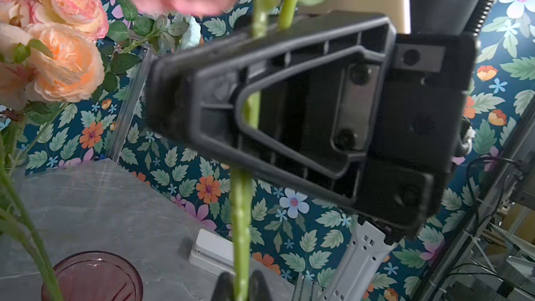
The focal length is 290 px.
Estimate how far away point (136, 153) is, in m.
1.037
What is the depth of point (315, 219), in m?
0.870
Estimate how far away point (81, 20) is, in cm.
29.9
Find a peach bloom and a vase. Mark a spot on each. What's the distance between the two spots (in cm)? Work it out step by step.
Peach bloom: at (71, 73), depth ≈ 26.7 cm
Vase: at (100, 280), depth ≈ 33.8 cm
Gap in the image plane ≈ 21.6 cm
Depth gap = 33.8 - 26.7 = 7.1 cm
Distance = √(gap in the image plane² + depth gap²) = √(21.6² + 7.1²) = 22.7 cm
